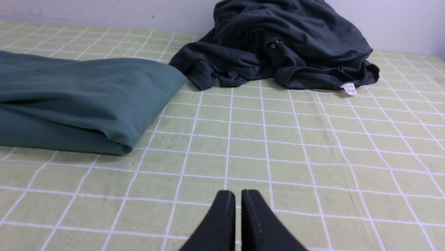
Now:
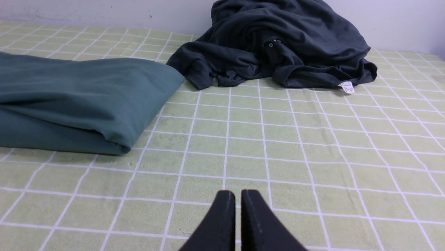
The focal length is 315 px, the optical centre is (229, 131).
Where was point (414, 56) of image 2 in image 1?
[417, 58]
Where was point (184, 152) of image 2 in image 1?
[185, 153]
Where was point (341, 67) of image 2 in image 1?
[343, 69]
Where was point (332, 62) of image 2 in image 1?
[334, 63]
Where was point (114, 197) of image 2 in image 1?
[116, 197]
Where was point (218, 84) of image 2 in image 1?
[220, 85]
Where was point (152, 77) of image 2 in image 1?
[154, 78]
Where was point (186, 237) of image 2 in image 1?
[187, 237]
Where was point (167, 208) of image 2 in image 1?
[169, 209]
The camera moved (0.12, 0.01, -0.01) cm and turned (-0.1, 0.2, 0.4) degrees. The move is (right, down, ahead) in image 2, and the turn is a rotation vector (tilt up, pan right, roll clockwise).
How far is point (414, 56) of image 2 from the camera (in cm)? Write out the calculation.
Match in image 1: (417, 58)
Lens distortion: small
Corrected for the turn = (417, 58) rotated by (0.1, -0.2, -0.4) degrees = (415, 56)
Parallax in x = 415 - 414 = 1 px, too small to triangulate
Depth ≈ 68.5 cm
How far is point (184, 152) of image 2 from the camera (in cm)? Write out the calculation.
Match in image 1: (185, 153)
Lens distortion: small
Corrected for the turn = (185, 153) rotated by (0.1, -0.2, -0.4) degrees = (184, 153)
Parallax in y = 153 - 152 = 1 px, too small to triangulate
Depth ≈ 36.5 cm
